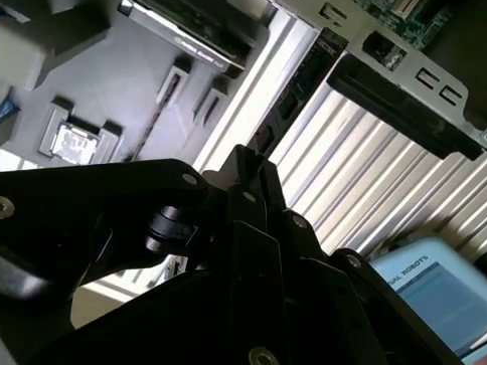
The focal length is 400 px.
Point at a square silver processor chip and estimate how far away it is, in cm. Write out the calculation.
Pixel: (75, 145)
Edge pixels: (55, 136), (94, 154)
Apparent size = sqrt((94 - 55)**2 + (154 - 136)**2) = 43 px
Physical size ~ 3.6 cm
Depth = focal length * physical size / apparent size = 400 * 3.6 / 43 = 33.5 cm
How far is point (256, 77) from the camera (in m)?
0.35
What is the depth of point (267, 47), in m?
0.34
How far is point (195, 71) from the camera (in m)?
0.34
